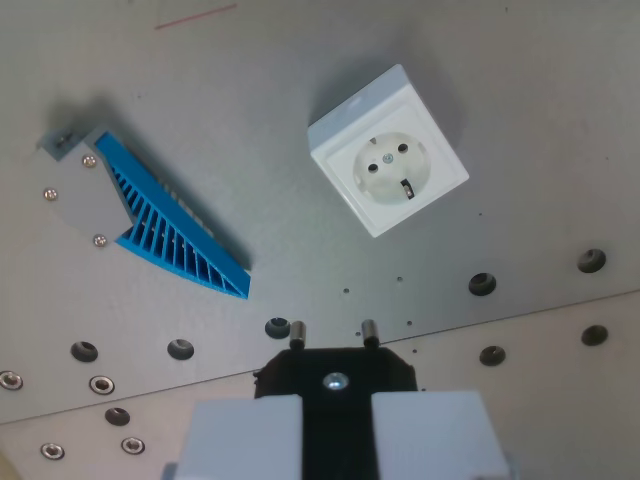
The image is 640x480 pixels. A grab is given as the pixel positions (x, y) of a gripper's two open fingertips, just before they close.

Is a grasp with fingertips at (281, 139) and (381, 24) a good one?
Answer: No

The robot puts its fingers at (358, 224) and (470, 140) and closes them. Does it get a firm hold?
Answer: Yes

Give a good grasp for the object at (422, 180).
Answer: [[324, 187], [451, 102]]

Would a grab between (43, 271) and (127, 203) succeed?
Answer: No

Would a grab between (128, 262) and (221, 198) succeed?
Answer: Yes

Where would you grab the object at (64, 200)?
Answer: [[113, 246], [187, 185]]

